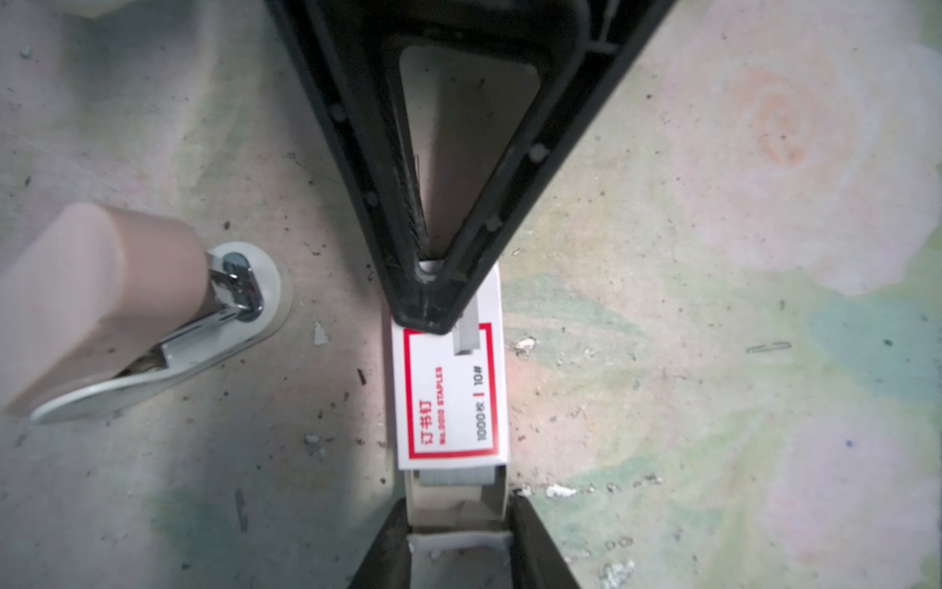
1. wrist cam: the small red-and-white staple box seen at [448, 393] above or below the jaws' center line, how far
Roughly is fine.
Seen from the wrist camera, the small red-and-white staple box sits off the gripper axis vertically, at 3 cm up.
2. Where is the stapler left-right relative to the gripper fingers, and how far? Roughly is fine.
The horizontal offset in the image from the tool tip to the stapler is 6 cm left.
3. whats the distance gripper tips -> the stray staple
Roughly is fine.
The stray staple lies roughly 10 cm from the fingertips.
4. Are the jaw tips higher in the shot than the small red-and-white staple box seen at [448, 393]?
No.
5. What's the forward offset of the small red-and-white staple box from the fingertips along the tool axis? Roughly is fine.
Measured along the approach axis, the fingertips are short of the small red-and-white staple box by 1 cm.
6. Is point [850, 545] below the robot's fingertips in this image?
Yes.
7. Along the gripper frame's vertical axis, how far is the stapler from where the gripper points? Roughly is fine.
Seen from the wrist camera, the stapler sits off the gripper axis vertically, at 6 cm up.
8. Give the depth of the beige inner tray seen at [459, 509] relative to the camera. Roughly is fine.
From where the picture was taken, the beige inner tray is about 10 cm away.
